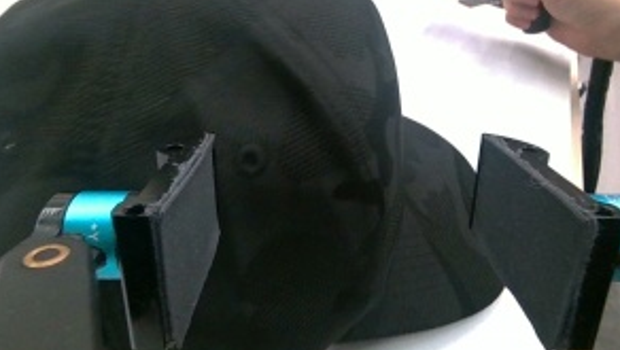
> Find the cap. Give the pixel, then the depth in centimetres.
column 207, row 98, 12.8 cm
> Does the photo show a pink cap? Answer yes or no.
No.
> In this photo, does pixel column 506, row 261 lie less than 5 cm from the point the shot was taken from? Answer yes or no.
No.
